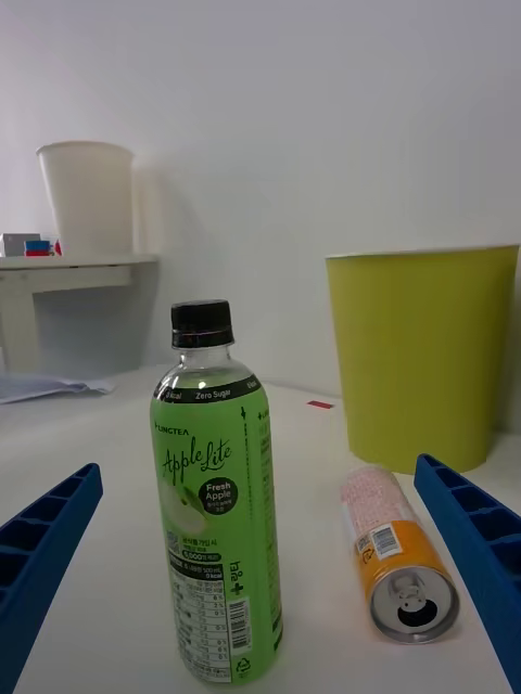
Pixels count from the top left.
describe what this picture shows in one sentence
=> A green Apple Lite bottle stands upright on a white surface between two blue gripper fingers, with an opened can lying on its side, a yellow-green bin behind it and a white bin on a white table in the background.
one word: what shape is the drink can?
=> cylinder
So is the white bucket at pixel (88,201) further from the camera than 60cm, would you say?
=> yes
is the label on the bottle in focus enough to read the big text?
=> yes, large text is legible
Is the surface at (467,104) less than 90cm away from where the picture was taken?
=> yes
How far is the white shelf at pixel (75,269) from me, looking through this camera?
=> Close to 95.1cm.
